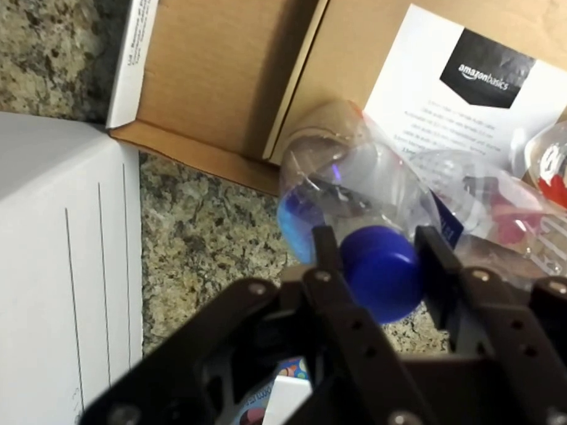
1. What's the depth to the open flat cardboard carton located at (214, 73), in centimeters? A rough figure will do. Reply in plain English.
The open flat cardboard carton located at (214, 73) sits 32 cm from the camera.
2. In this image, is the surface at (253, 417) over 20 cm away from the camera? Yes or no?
yes
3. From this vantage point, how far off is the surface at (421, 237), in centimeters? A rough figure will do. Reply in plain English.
Along the camera's viewing axis, the surface at (421, 237) is 16 cm out.
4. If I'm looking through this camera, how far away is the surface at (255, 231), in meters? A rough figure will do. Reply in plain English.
The surface at (255, 231) lies at roughly 0.37 m from the camera.
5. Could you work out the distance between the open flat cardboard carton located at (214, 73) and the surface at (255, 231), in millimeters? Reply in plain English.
The vector from the open flat cardboard carton located at (214, 73) to the surface at (255, 231) has a length of 127 mm.
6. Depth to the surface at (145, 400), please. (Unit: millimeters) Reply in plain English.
From the lens, the surface at (145, 400) is about 83 mm away.
